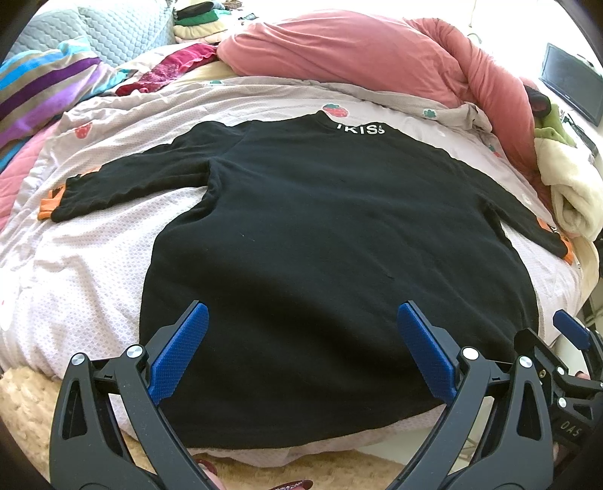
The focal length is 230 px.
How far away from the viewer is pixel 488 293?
17.7cm

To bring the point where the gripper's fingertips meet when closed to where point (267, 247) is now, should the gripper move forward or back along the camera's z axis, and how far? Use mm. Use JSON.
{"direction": "forward", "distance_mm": 41}

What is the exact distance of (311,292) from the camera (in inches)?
5.86

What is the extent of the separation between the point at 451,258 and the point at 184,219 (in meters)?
0.259

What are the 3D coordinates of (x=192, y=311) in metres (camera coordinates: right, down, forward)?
(-0.052, 0.034, 0.098)

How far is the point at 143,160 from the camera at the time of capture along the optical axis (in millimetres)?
267

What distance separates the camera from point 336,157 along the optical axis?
30.4 cm

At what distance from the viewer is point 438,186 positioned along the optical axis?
0.961ft

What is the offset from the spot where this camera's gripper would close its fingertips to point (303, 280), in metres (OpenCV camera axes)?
(0.002, -0.008, 0.024)

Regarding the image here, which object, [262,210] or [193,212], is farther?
[262,210]

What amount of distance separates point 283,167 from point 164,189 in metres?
0.146

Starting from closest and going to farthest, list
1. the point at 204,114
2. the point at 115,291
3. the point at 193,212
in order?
1. the point at 115,291
2. the point at 193,212
3. the point at 204,114

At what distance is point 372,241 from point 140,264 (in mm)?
208

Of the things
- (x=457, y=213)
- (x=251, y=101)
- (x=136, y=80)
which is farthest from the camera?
(x=136, y=80)

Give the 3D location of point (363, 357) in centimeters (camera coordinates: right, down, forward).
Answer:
(4.0, 7.5, 13.2)

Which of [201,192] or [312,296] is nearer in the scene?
[312,296]

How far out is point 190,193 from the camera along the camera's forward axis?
0.232 m

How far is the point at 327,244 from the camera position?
19.0 centimetres

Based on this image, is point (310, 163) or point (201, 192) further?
point (310, 163)

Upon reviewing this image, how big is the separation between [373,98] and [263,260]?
1.758ft

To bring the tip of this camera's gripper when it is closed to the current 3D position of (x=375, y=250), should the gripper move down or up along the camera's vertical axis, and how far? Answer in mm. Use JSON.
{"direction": "up", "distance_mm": 26}

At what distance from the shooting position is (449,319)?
15.3 centimetres

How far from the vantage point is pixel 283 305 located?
0.471 ft

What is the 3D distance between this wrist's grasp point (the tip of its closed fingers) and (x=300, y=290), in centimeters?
1.8

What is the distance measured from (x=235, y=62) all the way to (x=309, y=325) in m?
0.710

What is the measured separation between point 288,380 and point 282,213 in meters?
0.140

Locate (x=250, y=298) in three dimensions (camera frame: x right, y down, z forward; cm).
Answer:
(-3.3, 3.7, 14.5)
